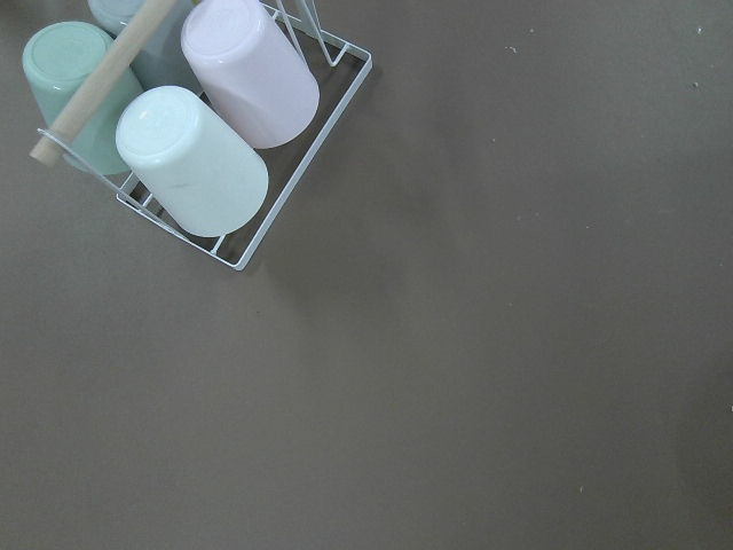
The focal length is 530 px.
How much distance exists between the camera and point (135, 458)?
427 mm

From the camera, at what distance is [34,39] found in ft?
1.07

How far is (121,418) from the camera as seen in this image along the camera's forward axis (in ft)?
1.43

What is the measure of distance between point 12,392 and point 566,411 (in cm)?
45.4

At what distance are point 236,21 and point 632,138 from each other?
33.5cm

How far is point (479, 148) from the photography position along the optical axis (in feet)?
1.52

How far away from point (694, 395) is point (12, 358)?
55.6cm

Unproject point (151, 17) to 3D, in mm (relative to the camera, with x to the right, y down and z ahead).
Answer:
(-127, -154, 314)

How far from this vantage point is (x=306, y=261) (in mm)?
452

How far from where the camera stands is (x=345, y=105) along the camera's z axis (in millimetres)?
481

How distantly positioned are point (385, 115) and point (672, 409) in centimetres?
33.5

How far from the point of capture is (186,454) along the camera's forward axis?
0.42 m

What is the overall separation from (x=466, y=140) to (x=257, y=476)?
1.078ft

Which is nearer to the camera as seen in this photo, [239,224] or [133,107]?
[133,107]

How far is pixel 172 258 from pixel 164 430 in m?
0.14

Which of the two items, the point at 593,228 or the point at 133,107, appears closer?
the point at 133,107

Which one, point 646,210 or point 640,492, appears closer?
point 640,492

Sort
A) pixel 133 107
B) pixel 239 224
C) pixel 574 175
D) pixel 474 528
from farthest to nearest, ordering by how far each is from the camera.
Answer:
pixel 574 175 → pixel 474 528 → pixel 239 224 → pixel 133 107

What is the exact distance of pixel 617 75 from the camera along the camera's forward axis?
18.42 inches

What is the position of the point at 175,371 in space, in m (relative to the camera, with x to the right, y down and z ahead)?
(-0.158, 0.077, 0.440)

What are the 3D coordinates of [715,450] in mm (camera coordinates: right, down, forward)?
(258, 128, 393)

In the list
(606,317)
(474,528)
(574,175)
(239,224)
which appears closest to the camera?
(239,224)

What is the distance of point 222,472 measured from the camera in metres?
0.42
